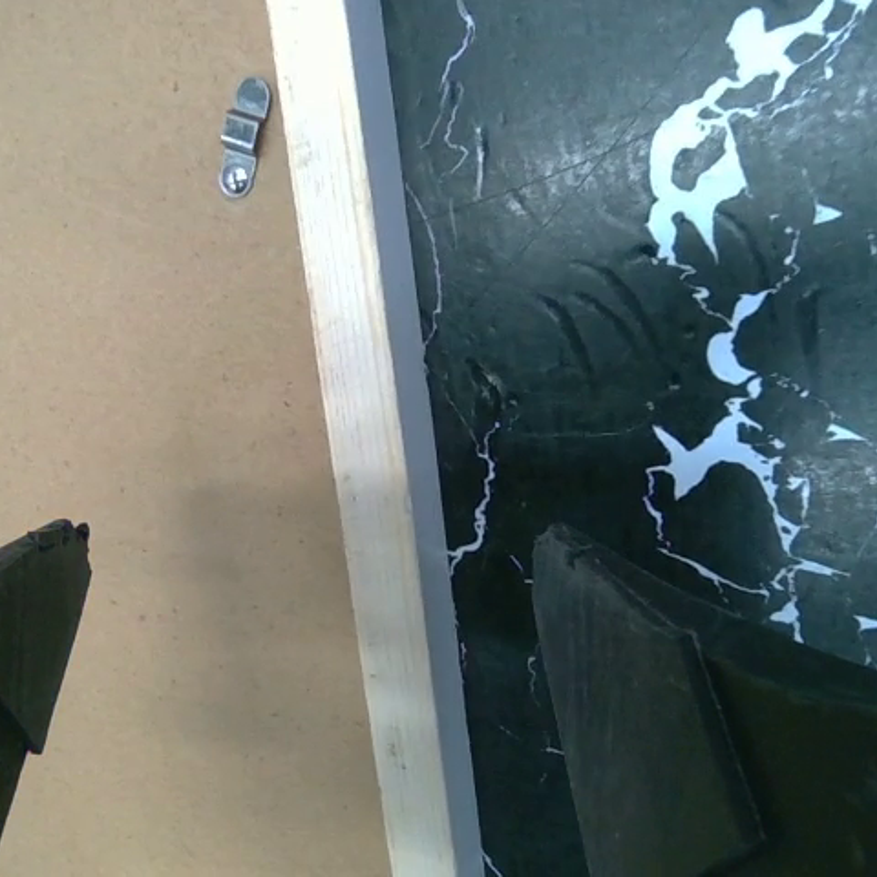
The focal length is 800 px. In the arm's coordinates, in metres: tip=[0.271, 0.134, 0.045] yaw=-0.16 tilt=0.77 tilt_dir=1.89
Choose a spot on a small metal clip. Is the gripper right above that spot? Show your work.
Small metal clip: at (243, 119)
Going straight down, the gripper lands at: (346, 510)
Offset right in the picture ≈ -0.023 m
Offset up in the picture ≈ 0.080 m
Picture right, in the arm's axes = (cos(yaw), sin(yaw)) = (cos(-0.16), sin(-0.16)) = (0.987, -0.159)
Picture up, in the arm's axes = (-sin(yaw), cos(yaw)) = (0.159, 0.987)
Move = offset right × picture right + offset up × picture up = -0.023 × (0.987, -0.159) + 0.080 × (0.159, 0.987) = (-0.010, 0.083) m
New position = tip + move = (0.271, 0.134) + (-0.010, 0.083) = (0.261, 0.217) m
Distance to move = √((-0.010)² + 0.083²) = 0.084 m
Lined up (within 0.02 m)? 0.084 ≥ 0.02, so no
